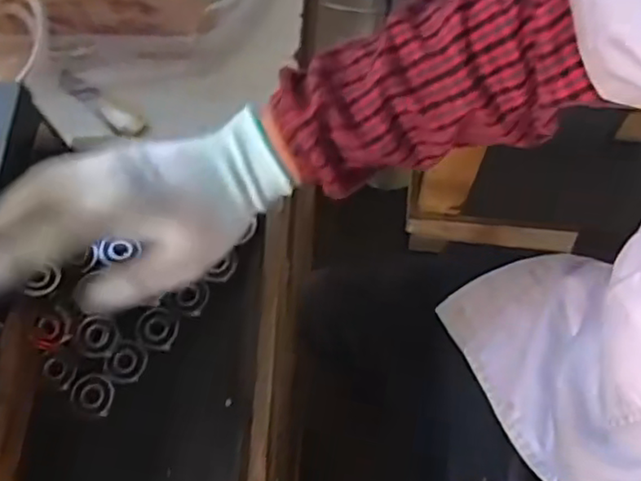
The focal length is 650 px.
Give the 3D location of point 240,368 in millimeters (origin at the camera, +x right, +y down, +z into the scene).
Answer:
(-70, 112, 568)

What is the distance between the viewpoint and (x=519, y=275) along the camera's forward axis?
0.556 metres

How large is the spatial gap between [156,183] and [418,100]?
0.164m

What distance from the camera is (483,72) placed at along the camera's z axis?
1.250 feet

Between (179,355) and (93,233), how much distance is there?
220 mm

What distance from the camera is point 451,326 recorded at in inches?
22.41

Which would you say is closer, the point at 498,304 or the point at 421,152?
the point at 421,152

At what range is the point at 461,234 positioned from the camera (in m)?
1.163

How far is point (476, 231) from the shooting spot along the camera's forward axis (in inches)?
45.16

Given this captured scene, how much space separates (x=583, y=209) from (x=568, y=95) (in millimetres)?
767

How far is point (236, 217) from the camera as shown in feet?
1.305

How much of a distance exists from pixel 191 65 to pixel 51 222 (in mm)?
272

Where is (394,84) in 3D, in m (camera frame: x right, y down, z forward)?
(0.044, -0.093, 0.385)

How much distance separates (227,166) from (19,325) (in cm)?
20.5

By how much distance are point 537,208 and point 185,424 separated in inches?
30.14

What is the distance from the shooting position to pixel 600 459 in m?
0.320

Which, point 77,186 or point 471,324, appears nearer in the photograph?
point 77,186

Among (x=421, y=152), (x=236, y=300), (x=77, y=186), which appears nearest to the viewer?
(x=77, y=186)

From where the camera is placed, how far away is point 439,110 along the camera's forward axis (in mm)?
392

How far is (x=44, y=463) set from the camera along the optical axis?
0.481 metres

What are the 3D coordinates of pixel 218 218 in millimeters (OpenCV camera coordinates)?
(-61, -13, 393)

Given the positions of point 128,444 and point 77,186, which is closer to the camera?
point 77,186

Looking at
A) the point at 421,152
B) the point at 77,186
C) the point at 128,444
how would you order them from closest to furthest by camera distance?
the point at 77,186 < the point at 421,152 < the point at 128,444
